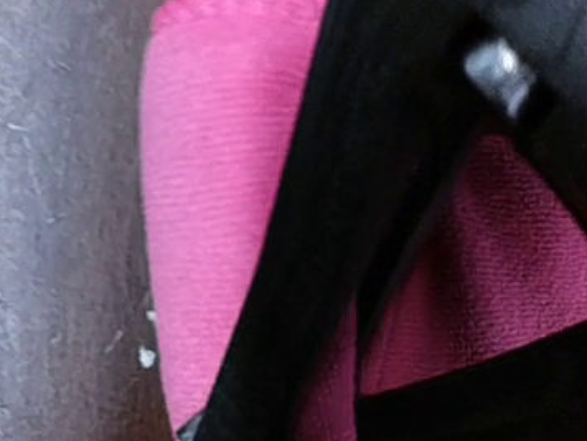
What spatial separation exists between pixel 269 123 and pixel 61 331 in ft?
0.180

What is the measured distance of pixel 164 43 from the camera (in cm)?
8.0

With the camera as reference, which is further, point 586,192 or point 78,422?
point 78,422

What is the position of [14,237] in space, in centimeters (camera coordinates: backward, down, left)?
(-9.3, 0.3, 5.1)

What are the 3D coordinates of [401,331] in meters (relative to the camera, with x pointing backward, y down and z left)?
(-0.105, 0.021, -0.021)

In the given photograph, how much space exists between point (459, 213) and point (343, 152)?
72mm

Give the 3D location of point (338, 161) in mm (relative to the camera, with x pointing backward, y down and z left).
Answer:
(-45, -5, -4)

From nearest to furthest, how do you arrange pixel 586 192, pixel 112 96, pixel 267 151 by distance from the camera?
pixel 586 192, pixel 267 151, pixel 112 96

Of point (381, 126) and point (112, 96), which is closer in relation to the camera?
point (381, 126)

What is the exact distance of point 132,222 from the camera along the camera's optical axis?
0.098m

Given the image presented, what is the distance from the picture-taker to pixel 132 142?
0.098 m

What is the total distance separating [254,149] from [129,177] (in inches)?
1.28

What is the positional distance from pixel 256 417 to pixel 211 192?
0.031 metres

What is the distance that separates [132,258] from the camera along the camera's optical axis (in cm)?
9.8

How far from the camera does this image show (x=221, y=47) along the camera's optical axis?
0.077 m

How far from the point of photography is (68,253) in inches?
3.76

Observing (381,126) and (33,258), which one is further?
(33,258)

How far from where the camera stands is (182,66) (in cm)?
7.8

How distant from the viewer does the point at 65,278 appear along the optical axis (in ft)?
0.313

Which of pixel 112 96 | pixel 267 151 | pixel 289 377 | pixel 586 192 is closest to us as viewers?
pixel 586 192

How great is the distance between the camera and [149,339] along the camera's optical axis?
0.099m
